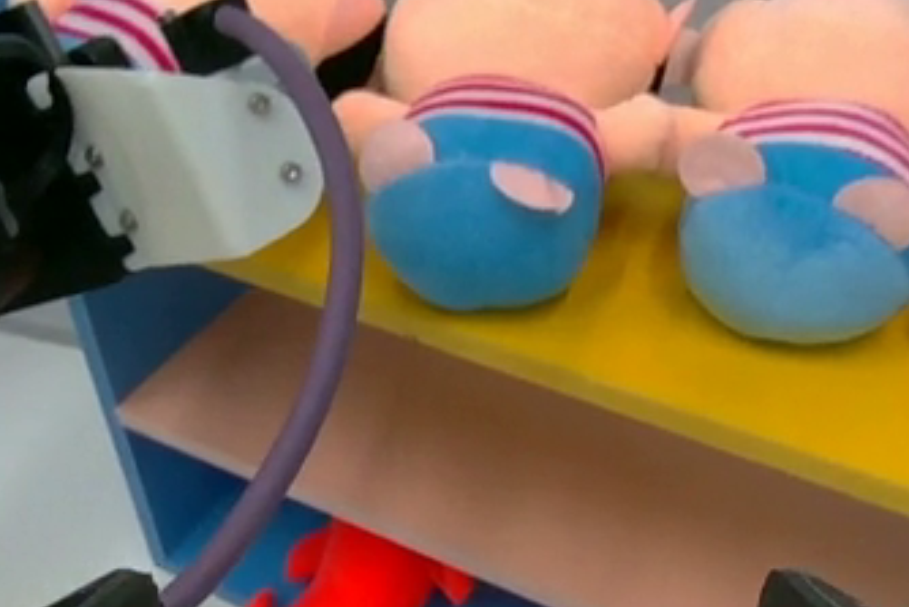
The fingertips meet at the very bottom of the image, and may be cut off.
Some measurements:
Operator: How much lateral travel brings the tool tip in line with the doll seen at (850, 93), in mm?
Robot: right: 137
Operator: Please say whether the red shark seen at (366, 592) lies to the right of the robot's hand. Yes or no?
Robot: No.
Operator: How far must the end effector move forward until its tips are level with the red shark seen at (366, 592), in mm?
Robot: 231
